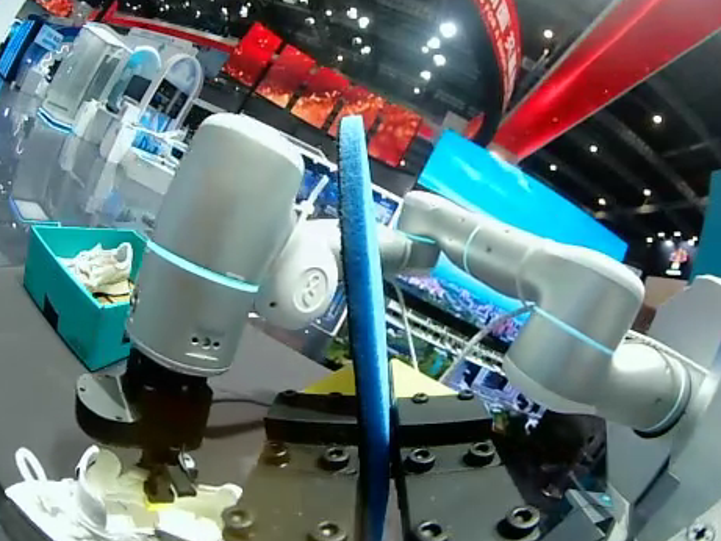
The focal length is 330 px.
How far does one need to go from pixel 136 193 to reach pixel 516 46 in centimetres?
605.7

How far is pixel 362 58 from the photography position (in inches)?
227.51

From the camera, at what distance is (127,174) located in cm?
405.6

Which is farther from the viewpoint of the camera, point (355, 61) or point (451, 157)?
point (355, 61)

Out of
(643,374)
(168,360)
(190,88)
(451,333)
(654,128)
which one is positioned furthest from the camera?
(190,88)

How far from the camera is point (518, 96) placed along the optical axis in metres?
4.744

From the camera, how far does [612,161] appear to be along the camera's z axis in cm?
484.6

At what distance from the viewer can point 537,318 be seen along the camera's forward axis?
1.068 feet

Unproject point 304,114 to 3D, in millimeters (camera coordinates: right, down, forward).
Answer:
(-1160, -3004, 5917)

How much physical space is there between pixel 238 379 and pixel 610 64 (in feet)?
14.252

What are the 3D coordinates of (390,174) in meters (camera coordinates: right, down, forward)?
(0.546, -1.812, 6.058)

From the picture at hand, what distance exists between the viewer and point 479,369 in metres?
2.397

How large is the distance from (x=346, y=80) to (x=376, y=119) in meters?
1.076

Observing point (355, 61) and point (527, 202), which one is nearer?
point (527, 202)

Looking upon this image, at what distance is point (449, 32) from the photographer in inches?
158.71

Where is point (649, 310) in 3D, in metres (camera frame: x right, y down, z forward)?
(5.006, 0.853, 4.135)

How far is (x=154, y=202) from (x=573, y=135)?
7.222 metres

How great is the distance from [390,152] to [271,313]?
618.2cm

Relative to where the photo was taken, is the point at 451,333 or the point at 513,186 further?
the point at 451,333

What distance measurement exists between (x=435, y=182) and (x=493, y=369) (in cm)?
148.3

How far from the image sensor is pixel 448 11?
3654 millimetres

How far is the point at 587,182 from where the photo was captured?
5847mm

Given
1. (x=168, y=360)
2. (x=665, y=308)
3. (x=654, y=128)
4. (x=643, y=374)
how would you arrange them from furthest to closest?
(x=654, y=128), (x=665, y=308), (x=643, y=374), (x=168, y=360)
